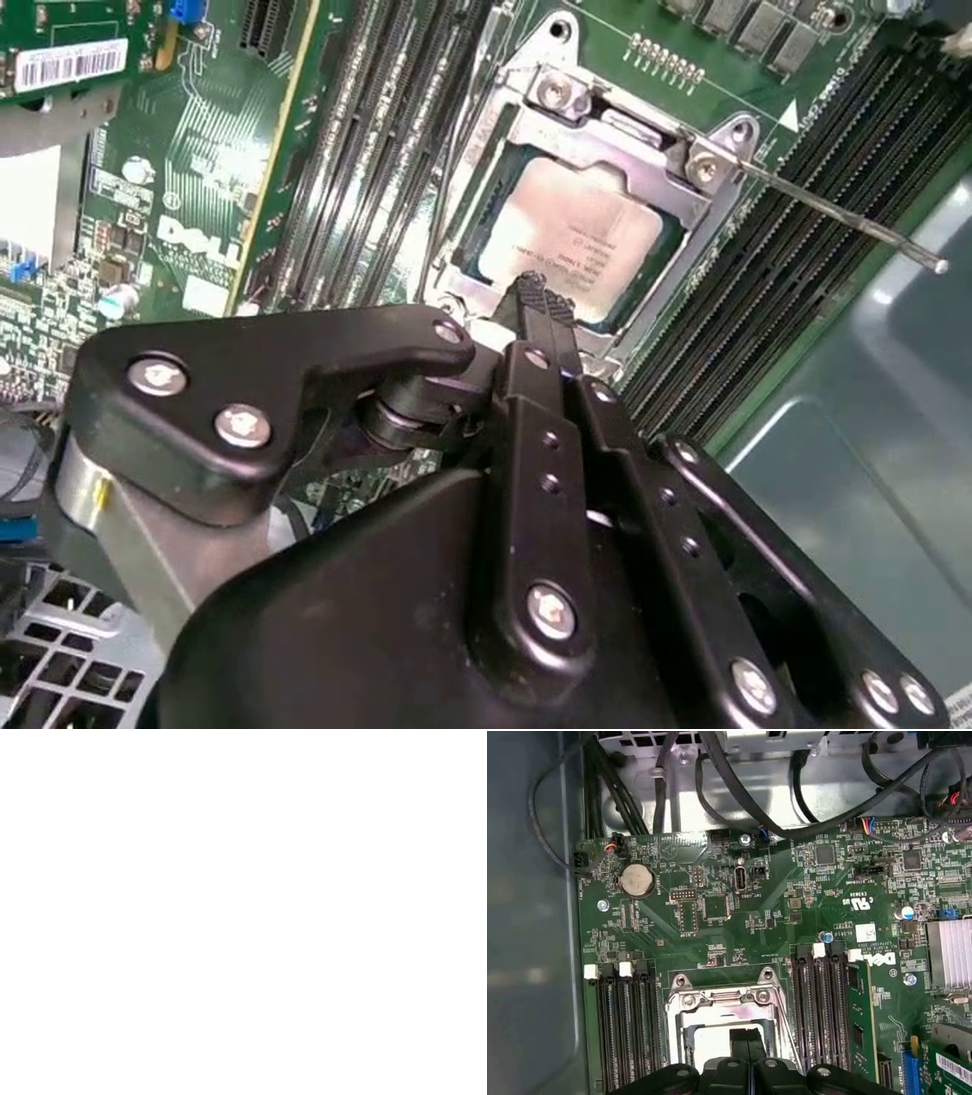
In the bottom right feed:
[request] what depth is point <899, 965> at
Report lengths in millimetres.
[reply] 196 millimetres
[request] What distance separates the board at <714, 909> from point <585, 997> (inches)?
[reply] 3.9 inches
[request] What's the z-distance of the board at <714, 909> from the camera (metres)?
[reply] 0.195 metres
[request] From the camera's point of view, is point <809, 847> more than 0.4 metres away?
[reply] no
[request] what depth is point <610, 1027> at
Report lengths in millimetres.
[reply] 189 millimetres
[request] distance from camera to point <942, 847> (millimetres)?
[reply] 199 millimetres
